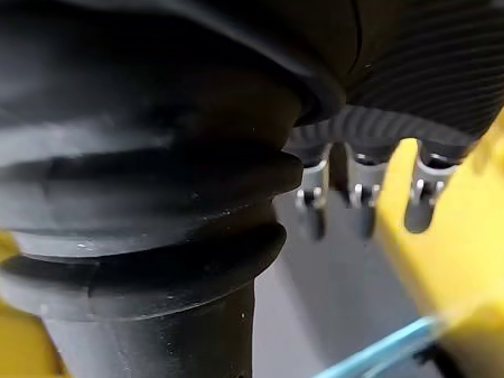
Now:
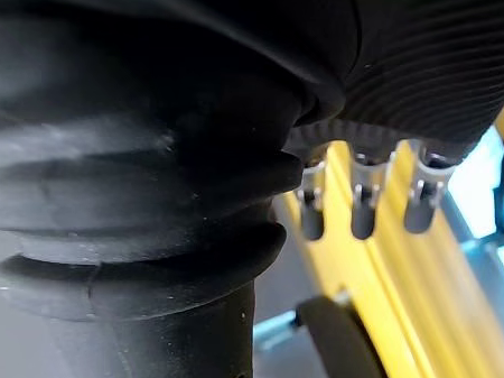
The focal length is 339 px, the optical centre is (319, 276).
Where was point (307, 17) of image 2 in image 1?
on the gripper
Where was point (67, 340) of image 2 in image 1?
on the gripper
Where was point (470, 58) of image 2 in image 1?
on the gripper
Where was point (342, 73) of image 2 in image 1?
on the gripper
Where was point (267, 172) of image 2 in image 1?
on the gripper
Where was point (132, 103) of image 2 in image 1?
on the gripper
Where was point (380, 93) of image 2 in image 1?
on the gripper
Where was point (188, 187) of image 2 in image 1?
on the gripper
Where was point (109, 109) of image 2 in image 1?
on the gripper
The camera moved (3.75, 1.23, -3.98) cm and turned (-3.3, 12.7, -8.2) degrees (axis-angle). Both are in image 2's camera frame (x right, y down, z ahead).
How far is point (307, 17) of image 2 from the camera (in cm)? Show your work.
Same point in image 1: it moves with the camera, so can't triangulate
Depth by eye ≈ 4.9 cm
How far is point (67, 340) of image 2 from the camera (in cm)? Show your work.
Same point in image 1: it moves with the camera, so can't triangulate
Depth by eye ≈ 6.8 cm
